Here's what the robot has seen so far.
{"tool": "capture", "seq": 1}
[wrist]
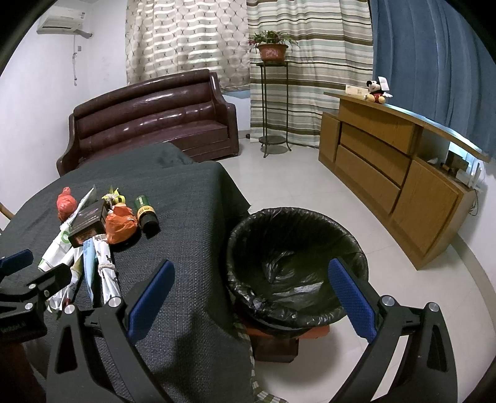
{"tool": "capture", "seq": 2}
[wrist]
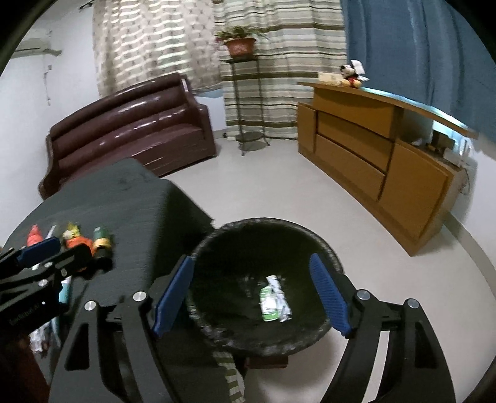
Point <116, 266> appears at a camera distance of 0.16 m.
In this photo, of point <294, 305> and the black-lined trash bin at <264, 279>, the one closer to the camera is point <294, 305>.
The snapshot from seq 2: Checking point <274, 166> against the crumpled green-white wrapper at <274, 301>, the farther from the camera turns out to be point <274, 166>.
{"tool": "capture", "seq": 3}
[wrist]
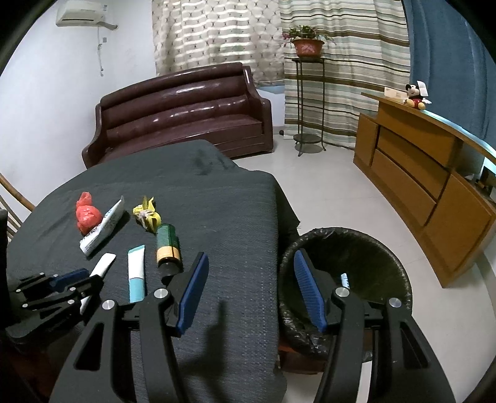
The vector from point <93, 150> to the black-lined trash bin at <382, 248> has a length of 2.07 m.
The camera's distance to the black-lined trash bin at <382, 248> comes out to 0.28 m.
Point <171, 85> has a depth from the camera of 1.60 m.
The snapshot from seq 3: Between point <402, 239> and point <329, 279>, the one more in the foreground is point <329, 279>.
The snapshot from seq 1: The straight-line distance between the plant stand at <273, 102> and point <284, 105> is 0.13 m.
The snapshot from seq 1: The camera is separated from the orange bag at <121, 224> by 0.16 m.
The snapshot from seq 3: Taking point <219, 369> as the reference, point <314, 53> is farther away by 1.02 m.
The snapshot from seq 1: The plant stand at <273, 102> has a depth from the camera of 1.78 m.
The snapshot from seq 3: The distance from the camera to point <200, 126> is 1.62 m.
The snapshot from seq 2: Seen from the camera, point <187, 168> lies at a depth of 1.66 m.
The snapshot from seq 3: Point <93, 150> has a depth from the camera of 1.26 m.
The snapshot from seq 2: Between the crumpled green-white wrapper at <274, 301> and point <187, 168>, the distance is 1.58 m.
